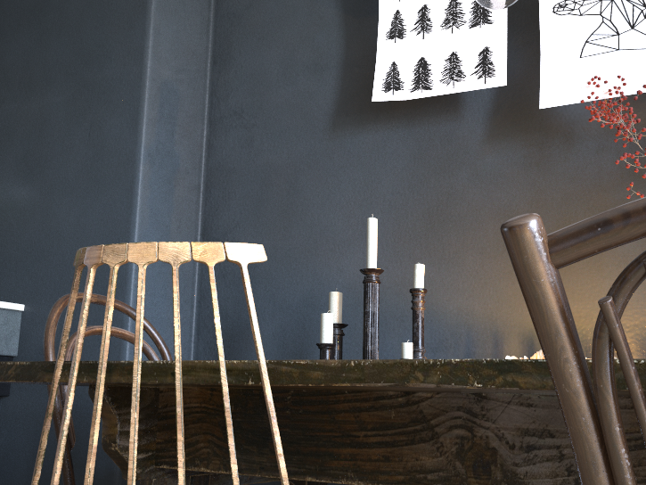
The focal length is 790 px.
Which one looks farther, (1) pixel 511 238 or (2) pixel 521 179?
(2) pixel 521 179

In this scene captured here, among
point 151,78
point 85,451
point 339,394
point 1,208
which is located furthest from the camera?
point 1,208

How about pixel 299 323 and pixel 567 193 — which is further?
pixel 299 323

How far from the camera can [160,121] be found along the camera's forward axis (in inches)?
101

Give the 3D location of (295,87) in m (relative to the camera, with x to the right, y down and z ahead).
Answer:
(-0.09, -0.51, 2.59)

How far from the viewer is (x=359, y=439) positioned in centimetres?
113

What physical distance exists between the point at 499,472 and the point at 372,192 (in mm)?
1419

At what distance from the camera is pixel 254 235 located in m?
2.56

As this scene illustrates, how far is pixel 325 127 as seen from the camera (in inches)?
98.3

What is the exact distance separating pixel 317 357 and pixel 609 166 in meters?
0.98

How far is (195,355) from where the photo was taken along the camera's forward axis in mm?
2600

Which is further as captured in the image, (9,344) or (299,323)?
(9,344)

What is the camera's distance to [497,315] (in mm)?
2097

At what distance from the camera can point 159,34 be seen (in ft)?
8.52

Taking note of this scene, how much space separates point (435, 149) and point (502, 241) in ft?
1.13

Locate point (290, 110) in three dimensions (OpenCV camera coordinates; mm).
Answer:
(-105, -430, 2581)

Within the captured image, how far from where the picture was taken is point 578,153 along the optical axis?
2.06 m

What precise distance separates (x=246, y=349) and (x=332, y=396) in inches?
53.5

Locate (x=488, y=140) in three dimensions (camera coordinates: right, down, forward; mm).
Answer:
(461, -284, 2202)

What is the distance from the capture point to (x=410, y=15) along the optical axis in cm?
230

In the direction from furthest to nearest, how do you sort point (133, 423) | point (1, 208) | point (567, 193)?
point (1, 208) > point (567, 193) > point (133, 423)

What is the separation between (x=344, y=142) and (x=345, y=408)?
4.63 feet

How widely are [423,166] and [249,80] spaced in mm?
757
